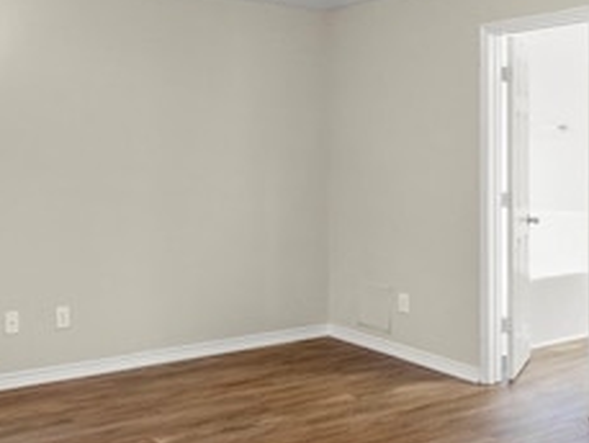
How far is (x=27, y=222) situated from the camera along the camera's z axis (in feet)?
13.4

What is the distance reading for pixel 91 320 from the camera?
440cm

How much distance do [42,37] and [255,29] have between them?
149 centimetres

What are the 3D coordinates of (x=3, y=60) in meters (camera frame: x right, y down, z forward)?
(-1.60, -0.89, 3.90)

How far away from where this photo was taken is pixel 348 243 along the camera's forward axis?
532 cm

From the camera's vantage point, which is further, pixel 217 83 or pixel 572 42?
pixel 572 42

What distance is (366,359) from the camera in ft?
16.3

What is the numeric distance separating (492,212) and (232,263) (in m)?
1.67

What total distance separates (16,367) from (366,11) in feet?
10.2

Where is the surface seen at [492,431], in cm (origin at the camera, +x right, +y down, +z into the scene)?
(91, 96, 379)

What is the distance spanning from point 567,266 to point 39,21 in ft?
14.9

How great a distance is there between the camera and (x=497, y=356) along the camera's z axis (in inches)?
178

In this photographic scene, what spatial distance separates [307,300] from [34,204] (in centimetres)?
210

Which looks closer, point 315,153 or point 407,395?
point 407,395

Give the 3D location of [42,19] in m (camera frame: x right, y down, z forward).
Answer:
(-1.43, -1.14, 4.00)

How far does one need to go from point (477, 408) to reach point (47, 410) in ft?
7.18

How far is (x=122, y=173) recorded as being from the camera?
4420 mm

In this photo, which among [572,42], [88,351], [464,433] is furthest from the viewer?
[572,42]

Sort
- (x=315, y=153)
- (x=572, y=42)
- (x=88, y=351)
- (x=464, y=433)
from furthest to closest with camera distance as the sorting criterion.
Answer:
(x=572, y=42) > (x=315, y=153) > (x=88, y=351) > (x=464, y=433)

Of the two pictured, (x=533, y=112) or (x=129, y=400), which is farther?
(x=533, y=112)

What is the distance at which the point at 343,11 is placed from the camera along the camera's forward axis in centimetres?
515

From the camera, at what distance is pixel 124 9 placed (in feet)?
14.2

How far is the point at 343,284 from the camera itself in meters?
5.39
